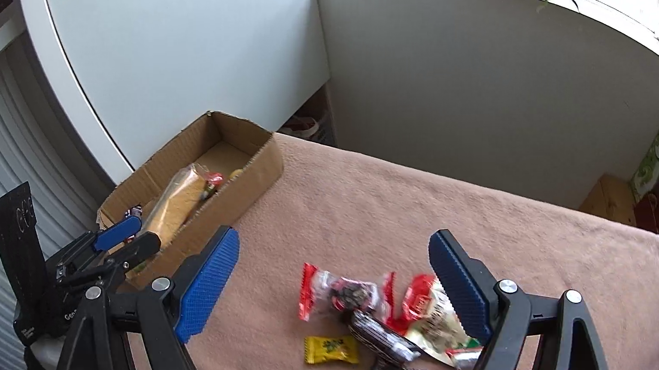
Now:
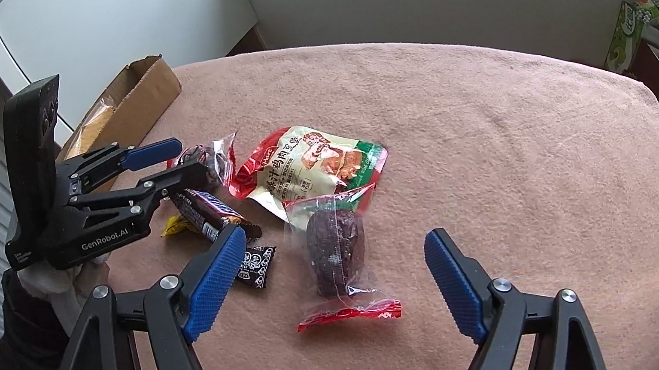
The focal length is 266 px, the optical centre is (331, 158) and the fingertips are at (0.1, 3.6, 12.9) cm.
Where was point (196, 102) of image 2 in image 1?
[313, 203]
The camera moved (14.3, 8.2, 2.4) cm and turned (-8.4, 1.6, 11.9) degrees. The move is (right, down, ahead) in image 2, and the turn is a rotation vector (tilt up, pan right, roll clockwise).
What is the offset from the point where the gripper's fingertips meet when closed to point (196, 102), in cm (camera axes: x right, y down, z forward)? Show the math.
Match in image 1: (313, 203)
Lens distortion: too large to triangulate
Estimated depth: about 29.4 cm
Right of the camera: about -16.8 cm
Down from the camera: about -7.0 cm
Offset = (right, down, depth) - fingertips = (-16.8, -7.0, 29.4) - (0.1, 3.6, 12.9) = (-16.9, -10.6, 16.5) cm
Between the fingers? no
